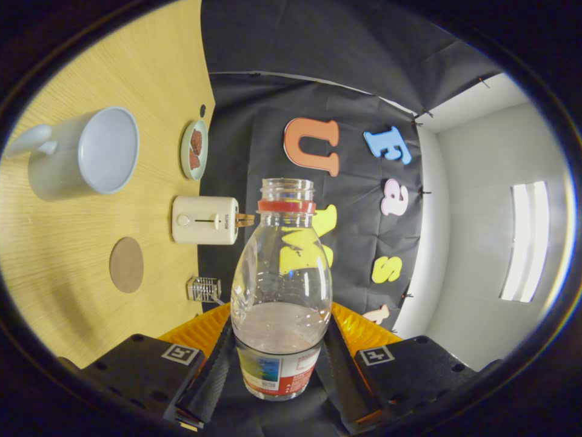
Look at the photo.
What's the depth to the round brown coaster at (126, 264)?
around 220mm

How far away from the viewer does the small plate at (194, 149) sit?
around 517mm

Depth reading at the cream toaster at (205, 220)?
around 432mm

What's the depth to the surface at (177, 249)?
around 461mm

